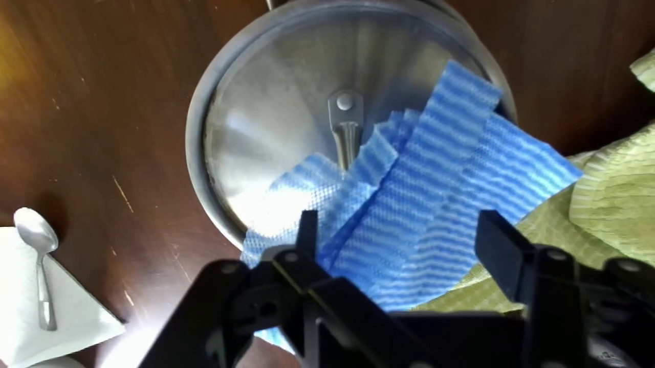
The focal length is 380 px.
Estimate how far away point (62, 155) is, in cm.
31.4
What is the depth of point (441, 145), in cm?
18.0
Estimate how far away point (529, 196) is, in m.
0.208
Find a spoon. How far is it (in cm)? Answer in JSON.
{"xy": [37, 234], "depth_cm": 34.3}
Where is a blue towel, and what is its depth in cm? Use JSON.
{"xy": [449, 162], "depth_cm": 18.2}
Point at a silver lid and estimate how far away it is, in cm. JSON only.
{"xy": [324, 47], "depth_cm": 18.8}
